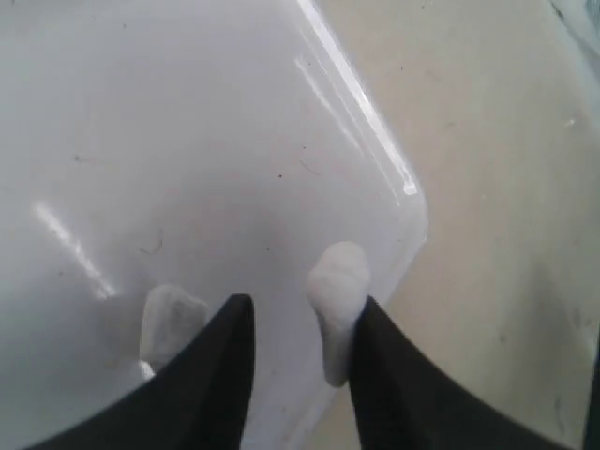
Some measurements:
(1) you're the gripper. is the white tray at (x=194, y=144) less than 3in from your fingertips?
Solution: No.
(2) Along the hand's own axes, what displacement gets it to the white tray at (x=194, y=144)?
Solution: Left: 1.7in, up: 1.2in, forward: 3.0in.
